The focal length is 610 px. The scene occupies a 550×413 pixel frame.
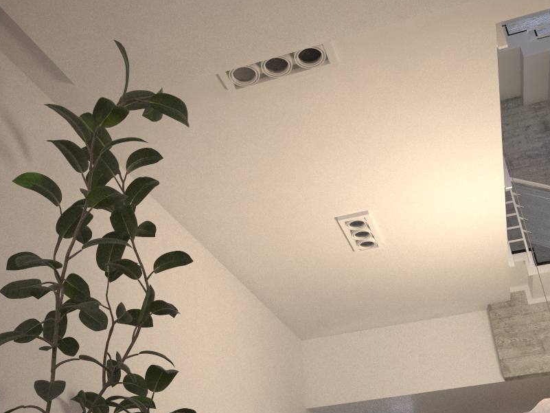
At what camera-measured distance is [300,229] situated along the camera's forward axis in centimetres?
502

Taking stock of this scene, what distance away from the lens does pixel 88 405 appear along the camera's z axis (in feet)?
10.3

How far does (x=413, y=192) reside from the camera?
15.1 ft

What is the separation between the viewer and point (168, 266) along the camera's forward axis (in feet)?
9.45

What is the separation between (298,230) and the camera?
504cm

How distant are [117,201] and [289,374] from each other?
4917 millimetres

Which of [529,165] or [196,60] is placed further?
[529,165]

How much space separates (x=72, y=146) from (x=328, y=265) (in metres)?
3.73

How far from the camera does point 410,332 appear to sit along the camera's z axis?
698 cm

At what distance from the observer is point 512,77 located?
24.6ft

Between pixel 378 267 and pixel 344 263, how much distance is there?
0.36 m

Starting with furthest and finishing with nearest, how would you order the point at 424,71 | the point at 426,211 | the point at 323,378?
the point at 323,378 > the point at 426,211 > the point at 424,71

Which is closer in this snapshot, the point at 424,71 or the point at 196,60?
the point at 196,60

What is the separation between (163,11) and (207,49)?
300mm

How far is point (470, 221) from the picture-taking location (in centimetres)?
503

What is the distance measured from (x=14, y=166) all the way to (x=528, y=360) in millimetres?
5333

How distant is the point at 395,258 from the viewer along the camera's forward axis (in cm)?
556

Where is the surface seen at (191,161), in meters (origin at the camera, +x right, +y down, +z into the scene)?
(-0.56, -0.30, 4.16)

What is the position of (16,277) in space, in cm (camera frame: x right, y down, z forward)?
(-125, 34, 299)

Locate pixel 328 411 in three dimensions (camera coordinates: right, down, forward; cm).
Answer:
(64, 244, 716)

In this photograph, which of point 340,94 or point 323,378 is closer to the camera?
point 340,94

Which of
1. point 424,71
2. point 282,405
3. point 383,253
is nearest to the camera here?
point 424,71

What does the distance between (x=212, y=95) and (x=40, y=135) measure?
3.21ft
